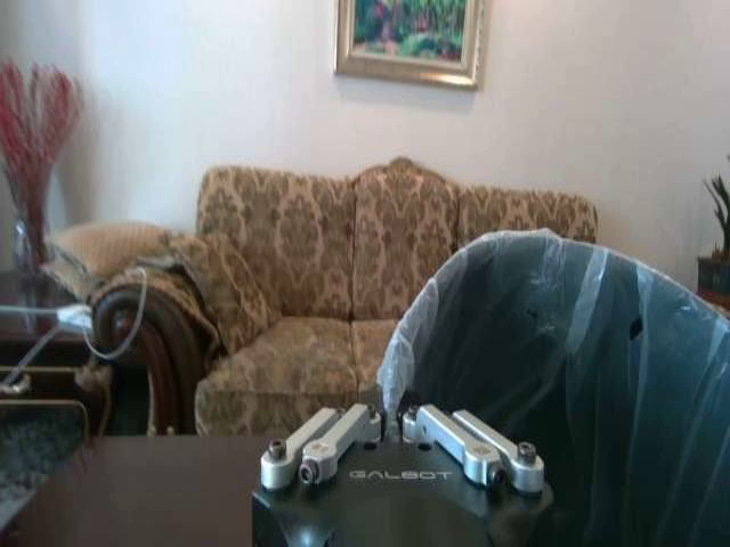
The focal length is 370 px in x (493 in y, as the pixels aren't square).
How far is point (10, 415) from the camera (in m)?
1.265
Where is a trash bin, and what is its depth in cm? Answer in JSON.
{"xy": [549, 335], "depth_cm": 26.0}
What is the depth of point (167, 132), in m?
1.963
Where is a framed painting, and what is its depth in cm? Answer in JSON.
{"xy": [412, 40], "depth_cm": 203.5}
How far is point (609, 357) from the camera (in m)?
0.249
